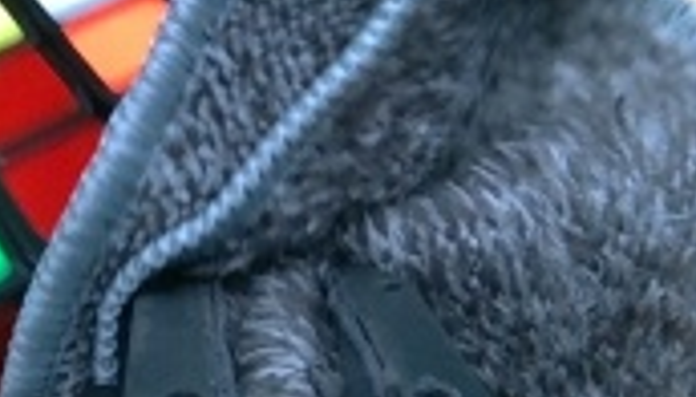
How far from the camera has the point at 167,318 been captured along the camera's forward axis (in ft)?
0.284

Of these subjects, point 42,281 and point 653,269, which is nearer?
point 42,281

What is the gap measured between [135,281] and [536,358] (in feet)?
0.157

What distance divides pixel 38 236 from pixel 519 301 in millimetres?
54

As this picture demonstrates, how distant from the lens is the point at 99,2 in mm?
124

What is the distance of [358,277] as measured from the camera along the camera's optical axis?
99 mm

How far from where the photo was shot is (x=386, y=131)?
0.324 feet

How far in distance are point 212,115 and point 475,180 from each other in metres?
0.033

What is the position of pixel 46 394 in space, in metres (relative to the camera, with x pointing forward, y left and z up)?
(0.086, 0.031, -0.020)

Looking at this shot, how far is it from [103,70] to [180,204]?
0.035 m

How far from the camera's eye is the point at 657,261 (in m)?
0.106

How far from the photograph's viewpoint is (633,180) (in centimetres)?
10.5

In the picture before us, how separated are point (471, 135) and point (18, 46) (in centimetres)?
6.2

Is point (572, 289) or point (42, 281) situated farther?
point (572, 289)

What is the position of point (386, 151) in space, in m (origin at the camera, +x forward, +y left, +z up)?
(0.100, -0.004, 0.005)

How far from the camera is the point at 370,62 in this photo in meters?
0.094

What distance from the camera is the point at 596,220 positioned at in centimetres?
10.5

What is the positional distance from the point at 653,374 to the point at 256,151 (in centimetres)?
5.5

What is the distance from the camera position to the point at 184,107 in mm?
89

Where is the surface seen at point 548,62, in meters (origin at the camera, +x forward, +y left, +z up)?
(0.105, -0.022, 0.015)
